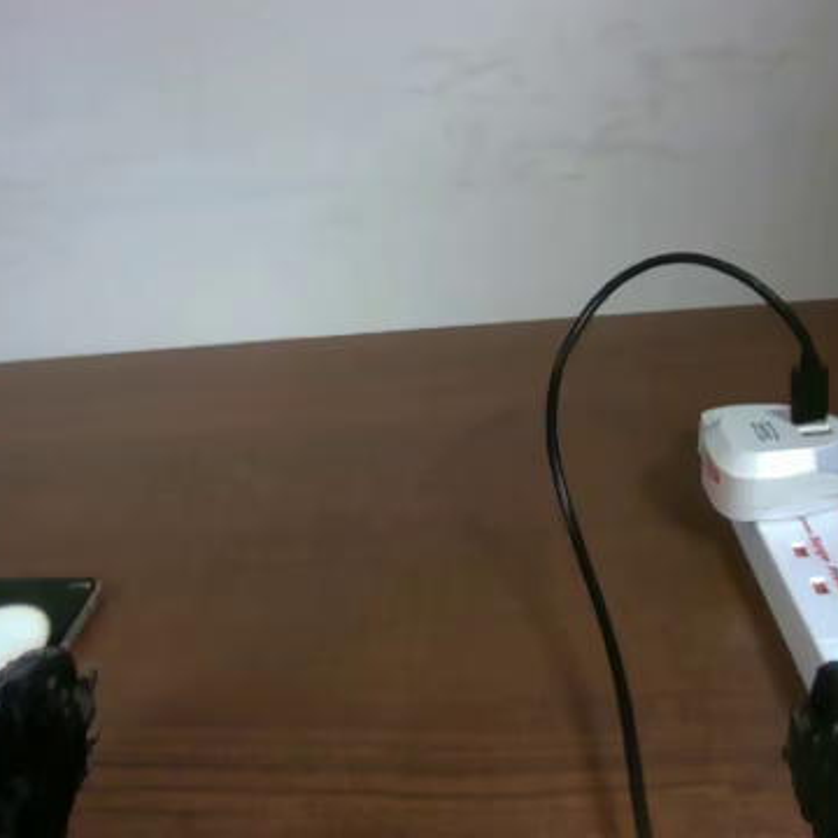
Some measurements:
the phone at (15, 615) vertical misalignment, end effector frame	down: 163 millimetres
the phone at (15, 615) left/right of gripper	left
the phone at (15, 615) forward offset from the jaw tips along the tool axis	213 millimetres
